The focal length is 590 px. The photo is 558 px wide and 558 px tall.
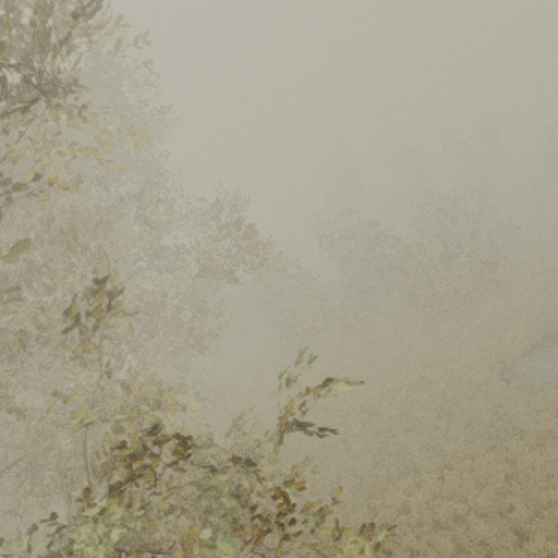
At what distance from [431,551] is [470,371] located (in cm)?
887

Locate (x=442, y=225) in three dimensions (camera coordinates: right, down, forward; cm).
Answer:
(820, -253, 3168)

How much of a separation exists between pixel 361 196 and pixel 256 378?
30697mm

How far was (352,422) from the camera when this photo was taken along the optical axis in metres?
21.0

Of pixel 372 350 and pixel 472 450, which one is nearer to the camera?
pixel 472 450

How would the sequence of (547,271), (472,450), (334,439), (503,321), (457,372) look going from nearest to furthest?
(472,450)
(334,439)
(457,372)
(503,321)
(547,271)

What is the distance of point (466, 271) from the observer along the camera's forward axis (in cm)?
2841

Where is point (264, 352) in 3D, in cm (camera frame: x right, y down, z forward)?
(-90, 409, 3152)

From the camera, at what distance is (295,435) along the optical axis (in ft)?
73.0

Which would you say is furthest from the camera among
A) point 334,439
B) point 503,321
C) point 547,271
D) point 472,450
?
point 547,271

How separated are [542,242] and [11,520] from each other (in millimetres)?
28658

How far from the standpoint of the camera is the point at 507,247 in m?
31.5

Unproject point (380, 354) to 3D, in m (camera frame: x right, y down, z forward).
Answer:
(4.43, 3.53, 26.91)

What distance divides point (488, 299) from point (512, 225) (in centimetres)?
890

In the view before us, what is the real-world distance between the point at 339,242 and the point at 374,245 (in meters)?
1.68

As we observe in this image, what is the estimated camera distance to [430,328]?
27647mm

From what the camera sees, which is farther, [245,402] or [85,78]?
[245,402]

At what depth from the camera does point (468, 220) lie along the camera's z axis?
32680mm

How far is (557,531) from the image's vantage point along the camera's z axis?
13.9 m

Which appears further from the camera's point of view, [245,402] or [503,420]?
[245,402]
